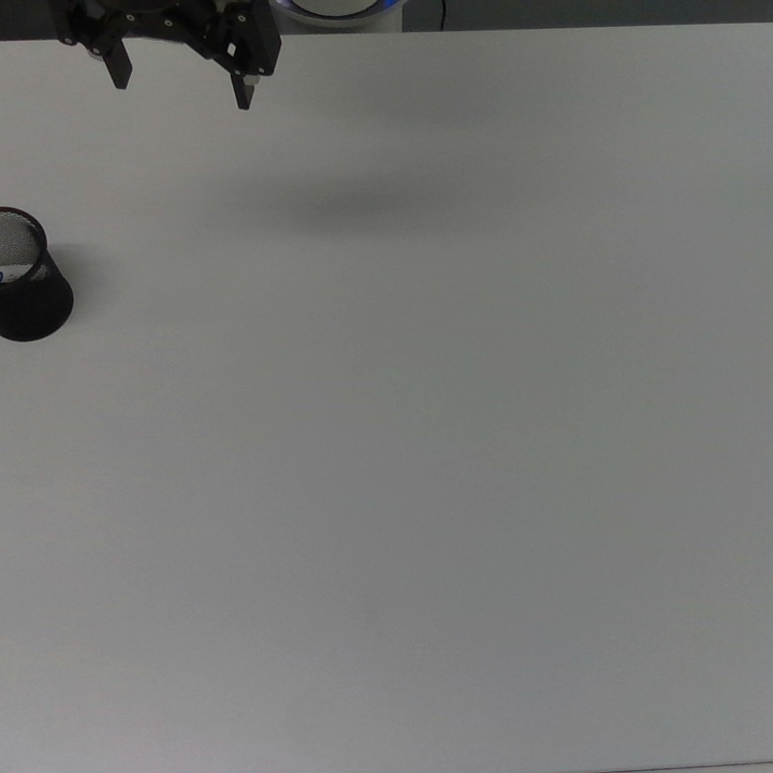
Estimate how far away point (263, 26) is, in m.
0.627
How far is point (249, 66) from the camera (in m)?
0.657
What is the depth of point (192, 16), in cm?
61.5
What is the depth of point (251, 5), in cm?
60.6
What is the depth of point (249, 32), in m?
0.618
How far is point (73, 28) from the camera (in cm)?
64.6
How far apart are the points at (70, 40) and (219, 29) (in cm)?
10.6
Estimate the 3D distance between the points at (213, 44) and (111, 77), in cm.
10.9
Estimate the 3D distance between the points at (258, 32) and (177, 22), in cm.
5.2
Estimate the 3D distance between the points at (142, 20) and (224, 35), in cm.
5.4
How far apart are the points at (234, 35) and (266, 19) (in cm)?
3.3
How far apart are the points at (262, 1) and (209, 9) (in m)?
0.035
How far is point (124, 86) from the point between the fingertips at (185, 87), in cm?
4.4
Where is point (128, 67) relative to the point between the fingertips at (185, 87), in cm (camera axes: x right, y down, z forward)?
-4.2, -1.5, 0.0
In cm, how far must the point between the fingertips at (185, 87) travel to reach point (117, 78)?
4.8
